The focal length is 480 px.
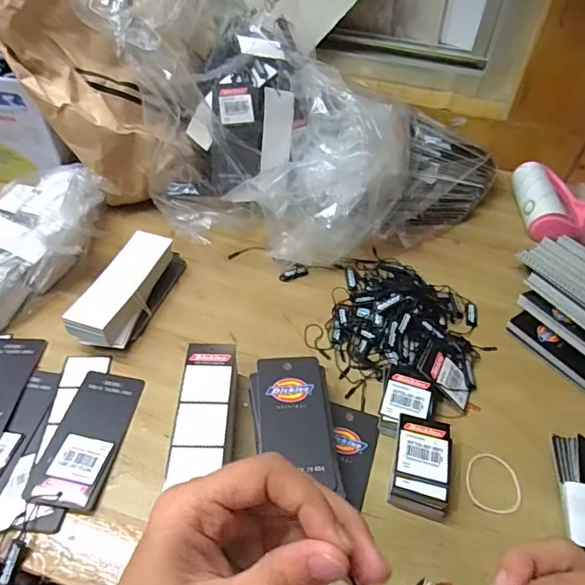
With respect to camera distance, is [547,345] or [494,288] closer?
[547,345]

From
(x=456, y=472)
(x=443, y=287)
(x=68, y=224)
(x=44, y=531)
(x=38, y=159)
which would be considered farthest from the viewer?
(x=38, y=159)

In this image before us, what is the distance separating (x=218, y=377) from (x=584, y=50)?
0.53 metres

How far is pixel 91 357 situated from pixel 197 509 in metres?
0.29

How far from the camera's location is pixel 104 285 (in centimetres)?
42.8

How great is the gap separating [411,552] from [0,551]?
270mm

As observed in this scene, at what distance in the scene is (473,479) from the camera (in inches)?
14.24

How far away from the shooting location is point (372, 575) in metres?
0.16

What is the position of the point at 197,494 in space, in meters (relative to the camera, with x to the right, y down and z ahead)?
(-0.033, 0.071, 0.169)

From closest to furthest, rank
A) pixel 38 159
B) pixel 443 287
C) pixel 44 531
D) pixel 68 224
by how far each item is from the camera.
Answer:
pixel 44 531, pixel 68 224, pixel 443 287, pixel 38 159

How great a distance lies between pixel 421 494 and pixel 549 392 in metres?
0.17

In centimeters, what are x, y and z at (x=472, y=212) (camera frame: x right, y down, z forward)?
(21.7, -9.6, 57.9)

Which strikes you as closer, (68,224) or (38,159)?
(68,224)

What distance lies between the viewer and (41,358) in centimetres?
41.5

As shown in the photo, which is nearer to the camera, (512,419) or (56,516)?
(56,516)

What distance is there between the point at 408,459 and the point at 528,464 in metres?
0.10

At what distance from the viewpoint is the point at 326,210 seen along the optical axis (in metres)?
0.45

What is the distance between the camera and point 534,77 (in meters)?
0.57

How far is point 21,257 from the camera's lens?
17.05 inches

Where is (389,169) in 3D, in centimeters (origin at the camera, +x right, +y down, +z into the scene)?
(9.7, -12.3, 48.5)

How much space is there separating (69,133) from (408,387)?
40.3cm

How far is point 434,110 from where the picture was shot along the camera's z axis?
632mm

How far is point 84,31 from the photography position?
1.629 ft
